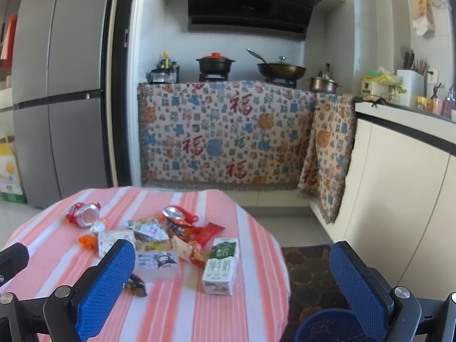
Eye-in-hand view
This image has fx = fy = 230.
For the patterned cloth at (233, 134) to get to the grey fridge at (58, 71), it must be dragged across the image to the left.
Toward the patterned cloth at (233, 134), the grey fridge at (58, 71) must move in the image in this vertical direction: down.
